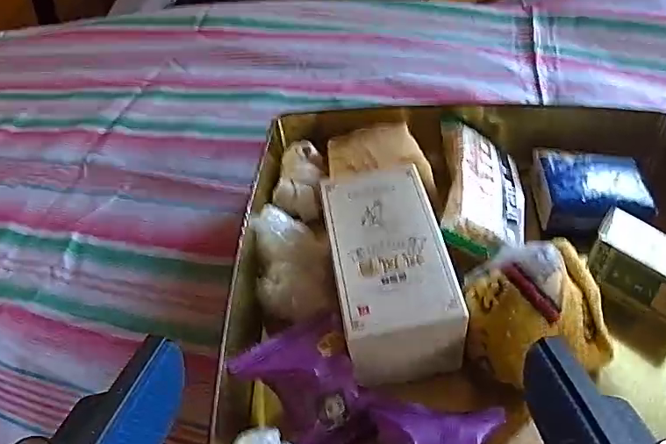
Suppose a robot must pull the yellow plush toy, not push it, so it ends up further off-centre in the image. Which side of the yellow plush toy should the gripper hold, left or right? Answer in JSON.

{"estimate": "right"}

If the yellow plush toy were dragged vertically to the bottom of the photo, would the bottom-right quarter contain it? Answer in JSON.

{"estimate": "yes"}

